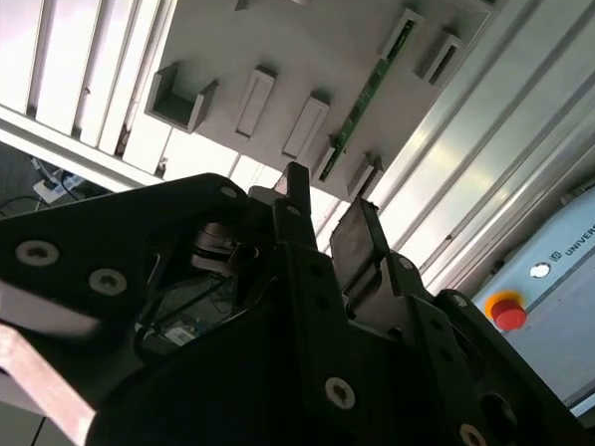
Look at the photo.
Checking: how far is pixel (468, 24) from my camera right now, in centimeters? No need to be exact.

29

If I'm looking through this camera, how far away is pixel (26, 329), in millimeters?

66

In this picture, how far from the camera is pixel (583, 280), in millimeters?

363

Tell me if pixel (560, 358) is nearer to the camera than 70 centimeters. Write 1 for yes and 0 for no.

1

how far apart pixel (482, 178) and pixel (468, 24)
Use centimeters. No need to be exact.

13

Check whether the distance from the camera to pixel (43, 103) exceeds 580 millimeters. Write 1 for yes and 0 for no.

0

